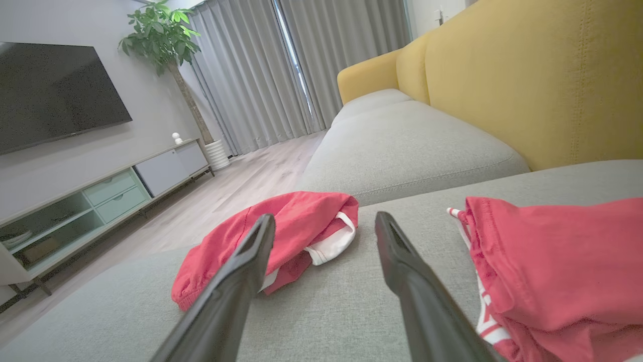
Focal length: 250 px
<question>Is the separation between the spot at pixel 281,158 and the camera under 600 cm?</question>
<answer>yes</answer>
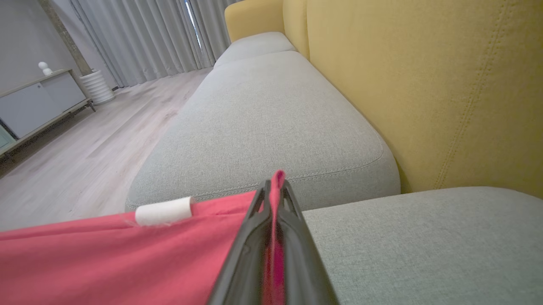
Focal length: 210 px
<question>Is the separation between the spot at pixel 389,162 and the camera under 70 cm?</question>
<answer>yes</answer>
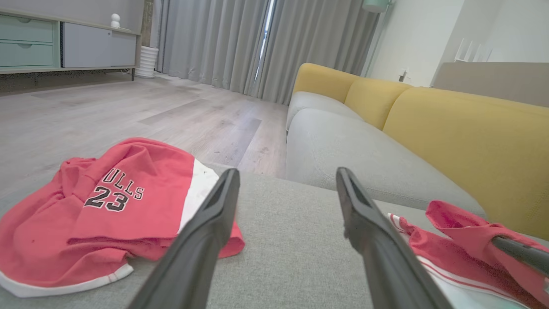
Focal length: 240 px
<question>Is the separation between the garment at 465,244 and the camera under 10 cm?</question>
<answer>no</answer>
